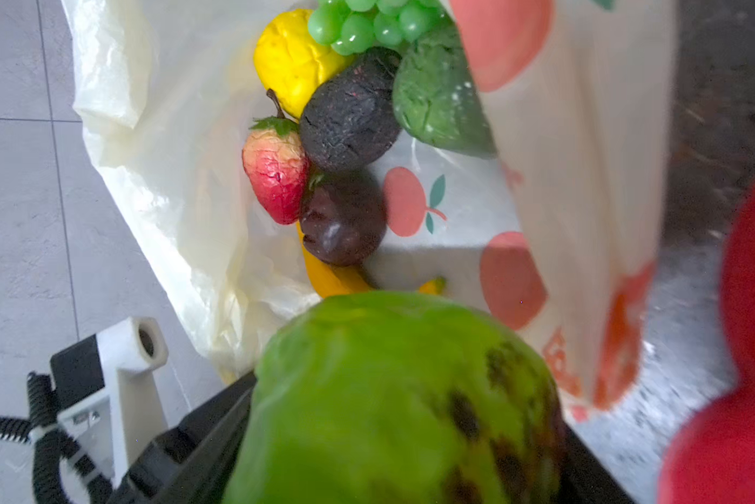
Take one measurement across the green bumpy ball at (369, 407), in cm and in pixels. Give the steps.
True size ≈ 5.9 cm
Opposite edges: (251, 407), (559, 407)
Apparent size = 559 - 251 = 308 px
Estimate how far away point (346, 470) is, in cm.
5.3
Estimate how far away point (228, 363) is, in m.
0.210
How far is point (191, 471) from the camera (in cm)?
6.7
